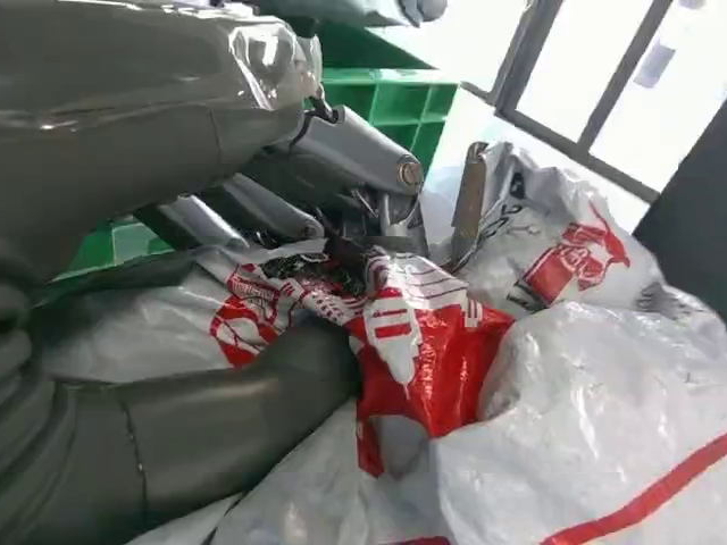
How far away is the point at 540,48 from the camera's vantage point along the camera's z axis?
9.544 ft

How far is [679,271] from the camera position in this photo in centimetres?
22.3

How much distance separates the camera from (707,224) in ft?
0.688

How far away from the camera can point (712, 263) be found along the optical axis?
0.694 feet

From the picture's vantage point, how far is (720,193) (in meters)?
0.203

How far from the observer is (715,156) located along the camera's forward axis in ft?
0.663

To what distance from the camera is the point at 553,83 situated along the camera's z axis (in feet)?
9.567
